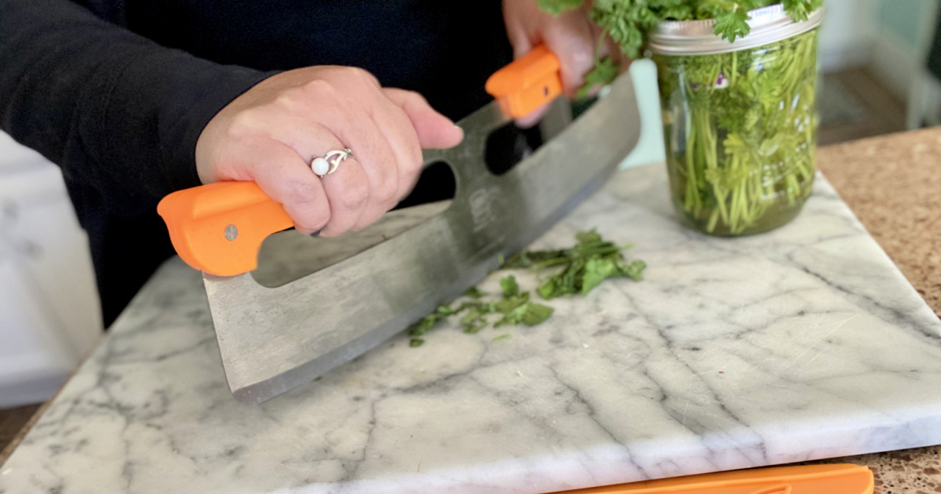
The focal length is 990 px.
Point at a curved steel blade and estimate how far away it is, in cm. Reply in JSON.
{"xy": [414, 255], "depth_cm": 55.2}
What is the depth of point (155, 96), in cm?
50.4
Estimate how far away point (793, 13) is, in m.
0.50
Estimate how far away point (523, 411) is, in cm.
48.7
